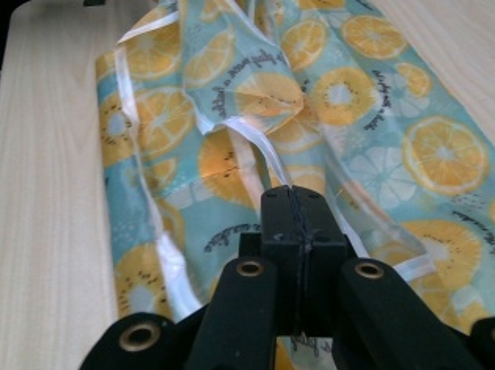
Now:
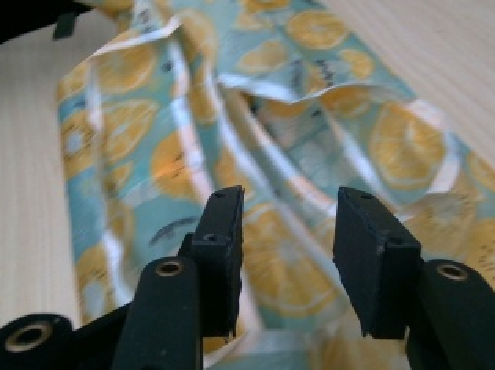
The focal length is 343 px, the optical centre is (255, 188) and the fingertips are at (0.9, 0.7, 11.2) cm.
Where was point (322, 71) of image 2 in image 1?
[378, 83]
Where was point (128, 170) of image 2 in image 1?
[171, 166]
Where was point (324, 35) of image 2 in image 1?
[380, 44]
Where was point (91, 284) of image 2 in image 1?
[138, 289]
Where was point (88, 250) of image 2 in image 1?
[133, 249]
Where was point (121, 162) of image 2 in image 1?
[163, 157]
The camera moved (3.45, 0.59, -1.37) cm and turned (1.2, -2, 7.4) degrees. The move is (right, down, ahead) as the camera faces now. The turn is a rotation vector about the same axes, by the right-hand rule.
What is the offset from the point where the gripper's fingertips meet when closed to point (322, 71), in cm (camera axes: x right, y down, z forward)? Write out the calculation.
In image 1: (378, 83)
Lens distortion: small
With the camera's turn undone = (378, 83) rotated by (-1.2, 2, -7.4) degrees = (377, 74)
Shift in x = 377 - 322 = 55 px
Pixels from centre = 377 - 255 = 122 px
Depth = (focal length · move right - pixels from centre · move ahead) / shift = (343 · 3.45 - 122 · (-1.37)) / 55 = (1183.35 - (-167.14)) / 55 = 1350.49 / 55 = 24.6 cm
Right of the camera = (x - centre x) · depth / focal length = (322 - 255) · 24.6 / 343 = 4.8 cm
Down from the camera = (y - centre y) · depth / focal length = (71 - 188) · 24.6 / 343 = -8.4 cm
From the fingertips = (right, down, depth) - fingertips = (4.8, -8.4, 24.6) - (0.9, 0.7, 11.2) = (3.9, -9.1, 13.4) cm
If I closed now, would that point be between the fingertips? no
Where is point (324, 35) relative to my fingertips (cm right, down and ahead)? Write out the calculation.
In image 1: (380, 44)
Lens distortion: small
With the camera's turn undone = (380, 44) rotated by (-1.2, 2, -7.4) degrees = (373, 35)
Shift in x = 373 - 324 = 49 px
Pixels from centre = 373 - 255 = 118 px
Depth = (focal length · move right - pixels from centre · move ahead) / shift = (343 · 3.45 - 118 · (-1.37)) / 49 = (1183.35 - (-161.66)) / 49 = 1345.01 / 49 = 27.4 cm
Right of the camera = (x - centre x) · depth / focal length = (324 - 255) · 27.4 / 343 = 5.5 cm
Down from the camera = (y - centre y) · depth / focal length = (35 - 188) · 27.4 / 343 = -12.2 cm
From the fingertips = (right, down, depth) - fingertips = (5.5, -12.2, 27.4) - (0.9, 0.7, 11.2) = (4.6, -12.9, 16.2) cm
If I closed now, would that point be between the fingertips? no
